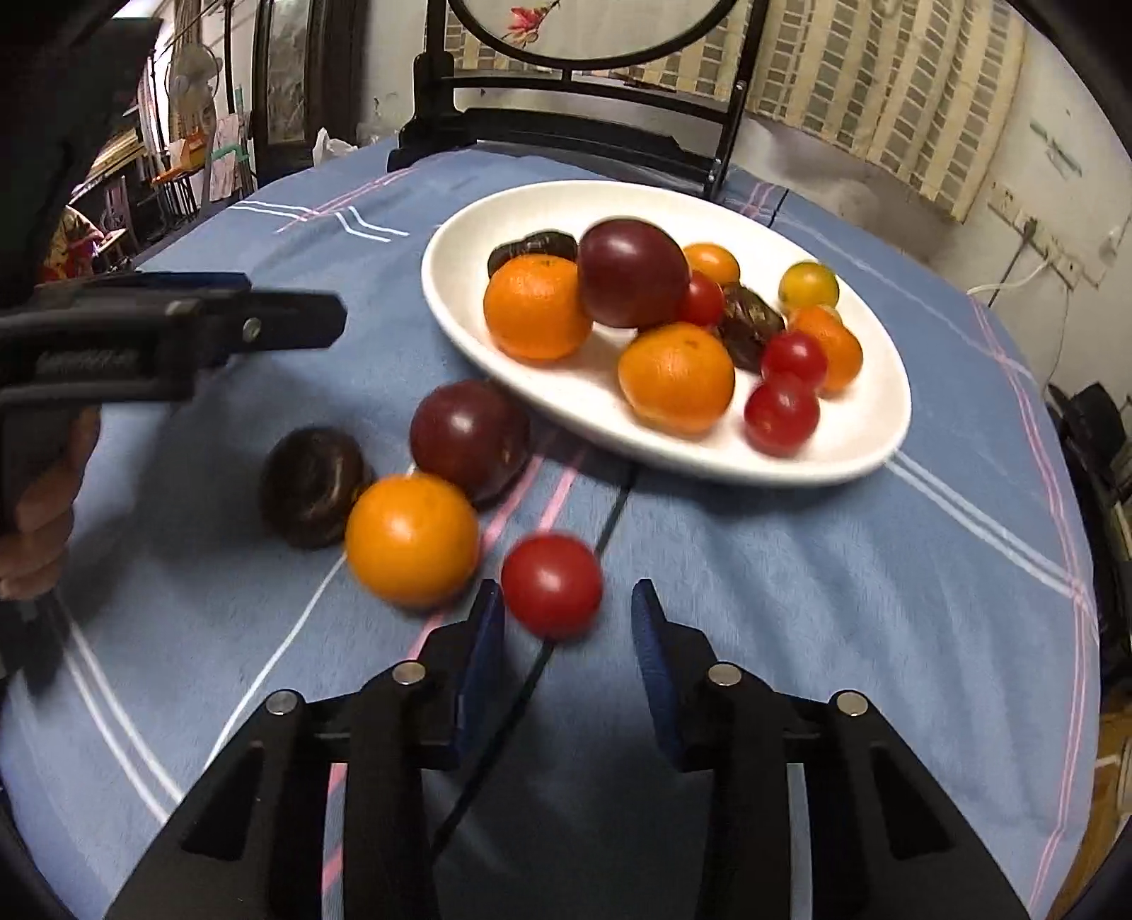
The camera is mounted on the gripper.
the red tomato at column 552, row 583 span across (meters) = 0.03
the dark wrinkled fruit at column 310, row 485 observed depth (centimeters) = 12
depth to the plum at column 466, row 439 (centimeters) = 12
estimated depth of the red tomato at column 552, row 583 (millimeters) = 107
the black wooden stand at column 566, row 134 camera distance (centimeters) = 34
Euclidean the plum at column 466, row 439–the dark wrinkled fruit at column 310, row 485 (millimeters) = 53
